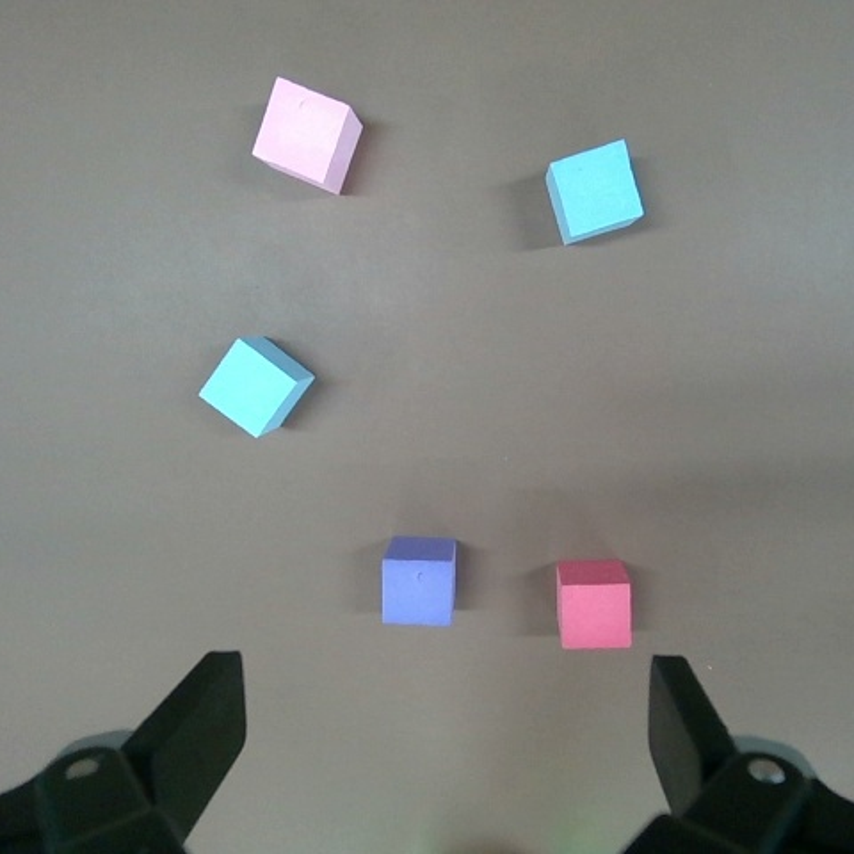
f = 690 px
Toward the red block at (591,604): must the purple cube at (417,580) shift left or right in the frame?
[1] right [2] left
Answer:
1
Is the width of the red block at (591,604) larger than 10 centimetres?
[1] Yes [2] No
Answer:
2
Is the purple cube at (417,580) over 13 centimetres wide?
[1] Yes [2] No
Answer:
2
